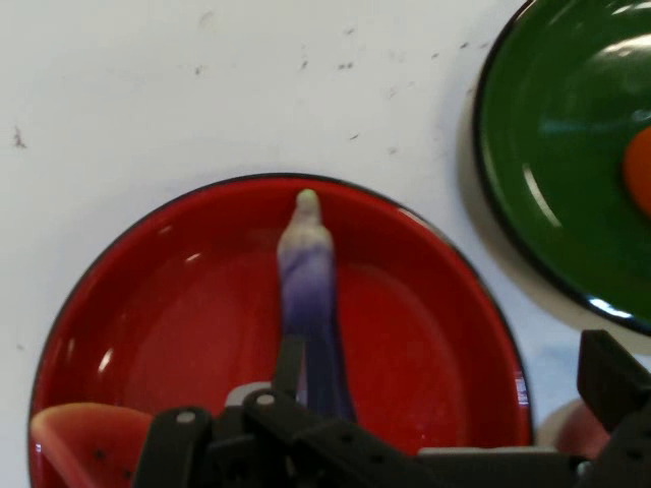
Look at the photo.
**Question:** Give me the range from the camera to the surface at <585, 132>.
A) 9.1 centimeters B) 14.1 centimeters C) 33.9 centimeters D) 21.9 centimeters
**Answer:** C

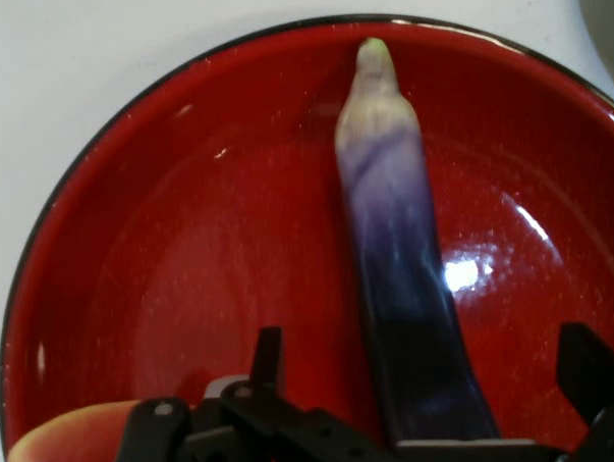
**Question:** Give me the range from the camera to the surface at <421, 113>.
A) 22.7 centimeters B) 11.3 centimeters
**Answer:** A

